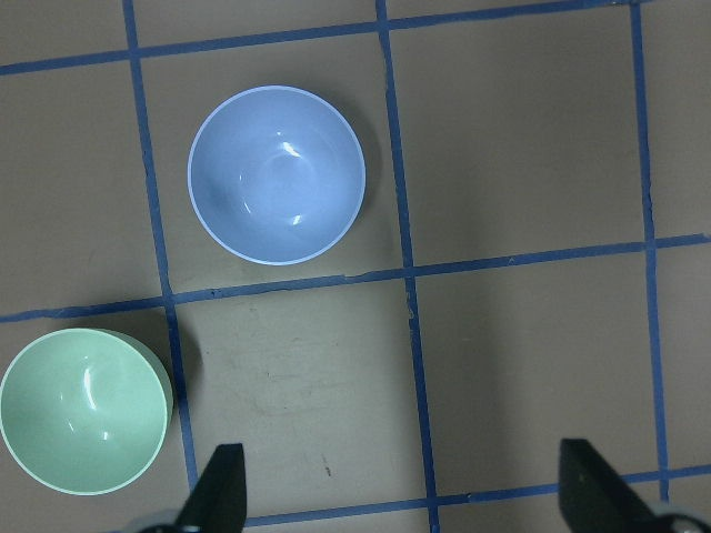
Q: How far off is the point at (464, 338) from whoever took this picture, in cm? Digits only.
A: 51.7
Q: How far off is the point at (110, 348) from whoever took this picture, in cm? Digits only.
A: 50.1
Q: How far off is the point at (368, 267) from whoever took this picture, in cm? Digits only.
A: 51.2
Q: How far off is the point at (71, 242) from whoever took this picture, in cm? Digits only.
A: 50.9
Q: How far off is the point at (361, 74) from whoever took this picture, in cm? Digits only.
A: 49.7
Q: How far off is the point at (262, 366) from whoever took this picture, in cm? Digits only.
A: 51.9
